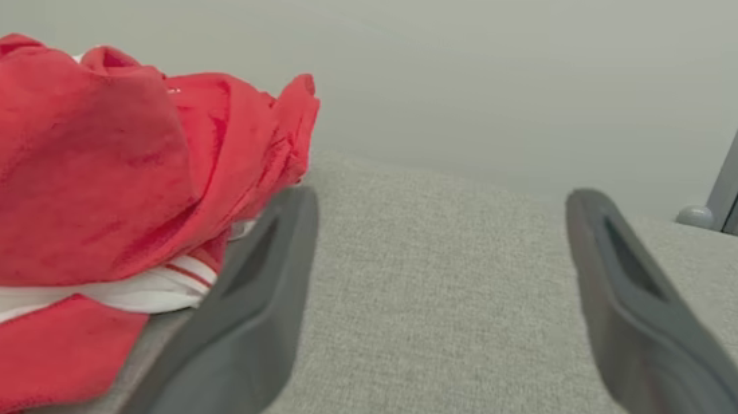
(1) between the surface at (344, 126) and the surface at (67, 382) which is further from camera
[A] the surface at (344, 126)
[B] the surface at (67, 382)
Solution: [A] the surface at (344, 126)
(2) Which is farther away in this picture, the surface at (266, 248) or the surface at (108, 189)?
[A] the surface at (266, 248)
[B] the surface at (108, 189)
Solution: [B] the surface at (108, 189)
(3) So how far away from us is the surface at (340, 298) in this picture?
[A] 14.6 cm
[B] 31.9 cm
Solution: [B] 31.9 cm
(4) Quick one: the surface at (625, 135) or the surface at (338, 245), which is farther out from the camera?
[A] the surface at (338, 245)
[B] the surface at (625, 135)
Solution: [B] the surface at (625, 135)
